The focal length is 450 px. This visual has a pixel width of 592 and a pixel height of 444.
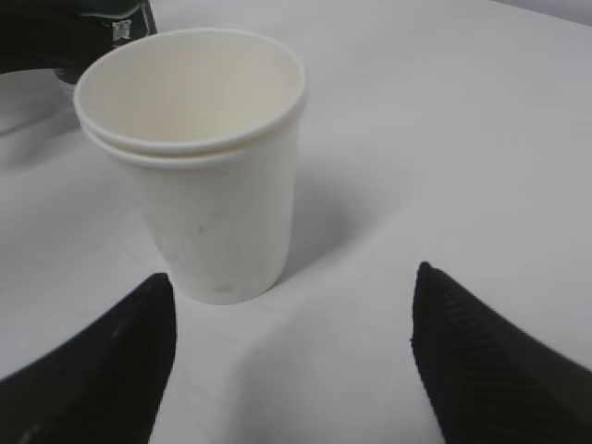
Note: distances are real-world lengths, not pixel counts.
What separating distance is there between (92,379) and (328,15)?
1.333 feet

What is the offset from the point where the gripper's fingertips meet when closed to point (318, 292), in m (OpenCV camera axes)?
(0.010, 0.012, 0.073)

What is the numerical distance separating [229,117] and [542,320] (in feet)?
0.48

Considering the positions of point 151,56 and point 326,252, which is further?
point 326,252

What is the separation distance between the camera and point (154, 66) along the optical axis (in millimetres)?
159

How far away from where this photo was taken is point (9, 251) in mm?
218

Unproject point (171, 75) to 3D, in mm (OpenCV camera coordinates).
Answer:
(-45, -47, 164)

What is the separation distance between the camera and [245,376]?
168 mm

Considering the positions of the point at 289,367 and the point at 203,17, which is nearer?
the point at 289,367

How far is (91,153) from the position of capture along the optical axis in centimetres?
27.4

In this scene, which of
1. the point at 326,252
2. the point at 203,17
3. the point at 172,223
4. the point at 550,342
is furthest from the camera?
the point at 203,17

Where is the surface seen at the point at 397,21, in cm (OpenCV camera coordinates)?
(8.8, -16.2, 40.3)

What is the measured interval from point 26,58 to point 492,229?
0.789 feet

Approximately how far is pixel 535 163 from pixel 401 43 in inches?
6.55

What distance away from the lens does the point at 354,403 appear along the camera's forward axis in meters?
0.16

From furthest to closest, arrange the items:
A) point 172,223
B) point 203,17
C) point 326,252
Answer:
point 203,17, point 326,252, point 172,223

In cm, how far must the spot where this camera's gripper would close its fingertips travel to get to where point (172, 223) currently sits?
5.0

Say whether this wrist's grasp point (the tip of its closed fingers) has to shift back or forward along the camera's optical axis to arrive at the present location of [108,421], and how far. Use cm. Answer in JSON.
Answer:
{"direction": "back", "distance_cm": 4.1}

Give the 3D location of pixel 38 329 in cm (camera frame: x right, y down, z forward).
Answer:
(-10.5, 5.1, 18.6)

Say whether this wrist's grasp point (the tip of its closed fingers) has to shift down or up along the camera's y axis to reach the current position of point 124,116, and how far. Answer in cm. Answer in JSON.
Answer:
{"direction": "up", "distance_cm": 5.5}

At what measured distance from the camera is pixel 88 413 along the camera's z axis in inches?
2.82

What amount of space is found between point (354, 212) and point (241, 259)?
82mm

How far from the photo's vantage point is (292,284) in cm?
19.8

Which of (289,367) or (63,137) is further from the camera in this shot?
(63,137)

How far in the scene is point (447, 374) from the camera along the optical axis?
99 millimetres

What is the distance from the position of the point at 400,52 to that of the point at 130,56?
25.7 centimetres

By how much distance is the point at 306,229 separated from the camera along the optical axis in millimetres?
222
